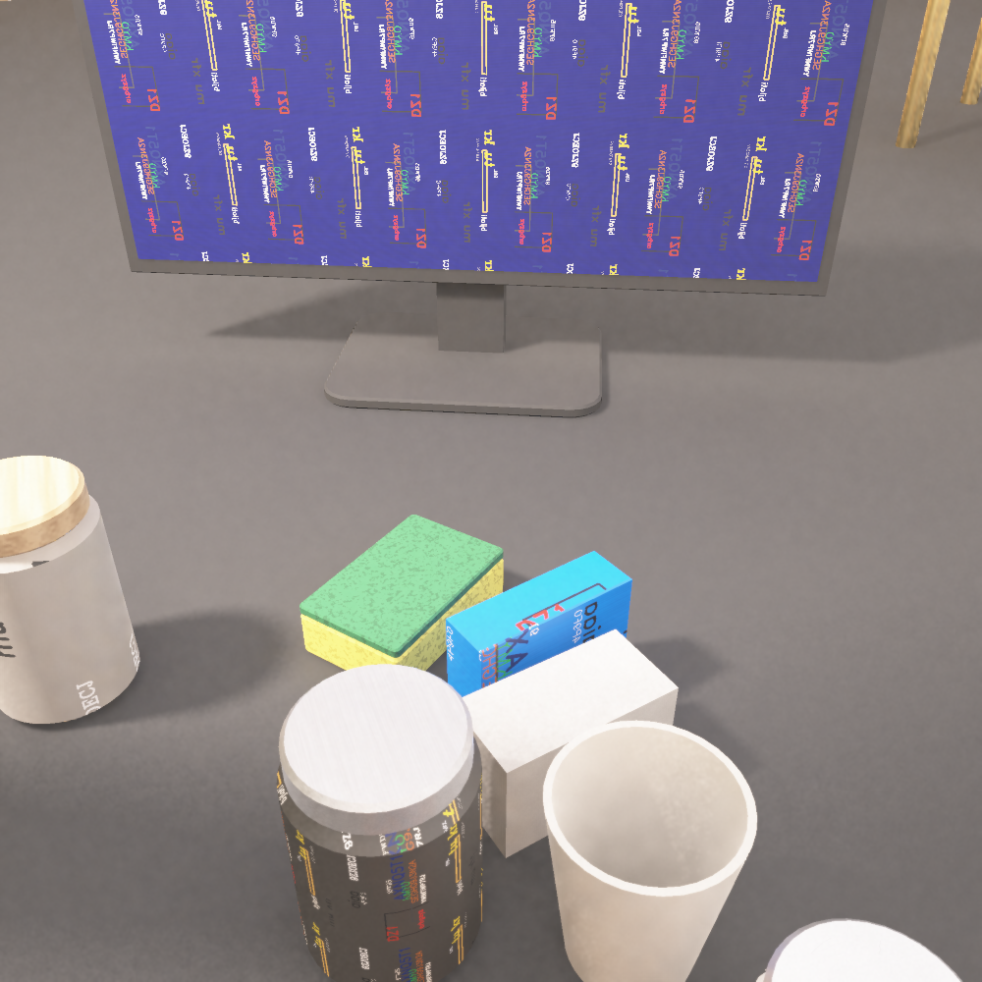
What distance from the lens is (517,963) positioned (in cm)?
36.6

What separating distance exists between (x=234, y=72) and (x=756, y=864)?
617 millimetres

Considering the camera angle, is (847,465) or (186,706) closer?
(186,706)

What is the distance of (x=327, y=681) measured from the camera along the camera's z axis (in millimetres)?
340

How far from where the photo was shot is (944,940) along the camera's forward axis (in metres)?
0.374

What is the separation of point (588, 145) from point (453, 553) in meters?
0.340

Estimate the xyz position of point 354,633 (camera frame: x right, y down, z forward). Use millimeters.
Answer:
(-68, 72, 476)

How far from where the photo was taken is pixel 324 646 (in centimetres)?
49.7

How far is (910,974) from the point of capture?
0.854 ft

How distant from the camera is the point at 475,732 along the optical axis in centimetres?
39.2

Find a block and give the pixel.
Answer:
(550, 719)

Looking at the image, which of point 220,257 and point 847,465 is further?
point 220,257

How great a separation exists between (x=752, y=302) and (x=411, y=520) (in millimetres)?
508

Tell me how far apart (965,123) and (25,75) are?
1.752 metres

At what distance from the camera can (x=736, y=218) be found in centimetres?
70.8

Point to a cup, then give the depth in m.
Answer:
[645,836], 0.378 m

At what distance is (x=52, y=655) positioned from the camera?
1.441 feet

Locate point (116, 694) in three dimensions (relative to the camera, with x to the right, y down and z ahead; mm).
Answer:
(-187, 102, 474)

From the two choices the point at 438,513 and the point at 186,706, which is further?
the point at 438,513
